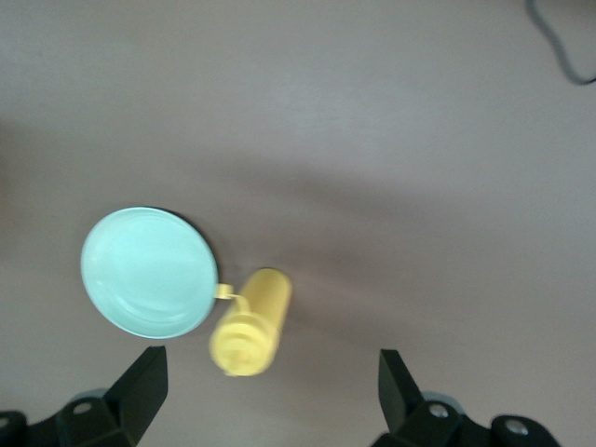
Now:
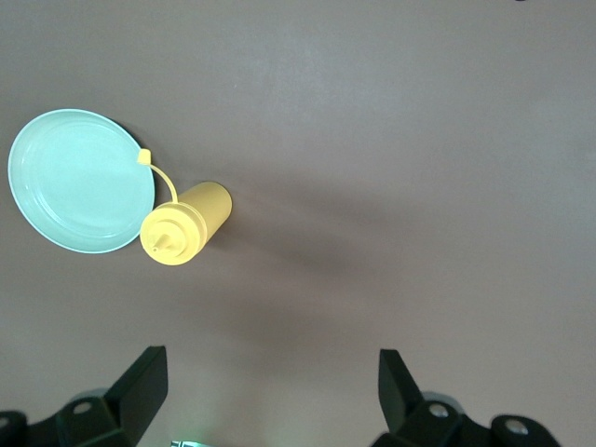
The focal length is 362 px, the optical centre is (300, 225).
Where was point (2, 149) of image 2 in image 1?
[76, 242]
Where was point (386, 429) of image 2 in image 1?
on the gripper
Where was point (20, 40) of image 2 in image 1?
[93, 146]
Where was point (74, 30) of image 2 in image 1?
[140, 133]
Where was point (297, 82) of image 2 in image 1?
[353, 168]
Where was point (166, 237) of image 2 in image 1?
[239, 352]
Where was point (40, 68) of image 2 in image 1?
[109, 169]
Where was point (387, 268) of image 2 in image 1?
[452, 345]
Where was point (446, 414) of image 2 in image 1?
on the gripper
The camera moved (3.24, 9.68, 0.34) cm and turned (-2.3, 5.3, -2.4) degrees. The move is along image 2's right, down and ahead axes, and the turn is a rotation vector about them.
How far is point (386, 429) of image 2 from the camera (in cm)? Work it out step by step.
Match in image 1: it moves with the camera, so can't triangulate
Estimated depth ≈ 62.5 cm
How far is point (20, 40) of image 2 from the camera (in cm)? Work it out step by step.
Match in image 1: (93, 146)
Lens distortion: small
Corrected for the turn = (93, 146) rotated by (2.3, -5.3, 2.4) degrees = (48, 115)
Disparity in y = 115 − 40 = 75 px
Pixels from centre = 115 − 225 = -110 px
Depth = (focal length × move down − pixels from centre × move ahead) / disparity = (362 × 9.68 − (-110) × 0.34) / 75 = (3504.16 − (-37.4)) / 75 = 3541.56 / 75 = 47.2 cm
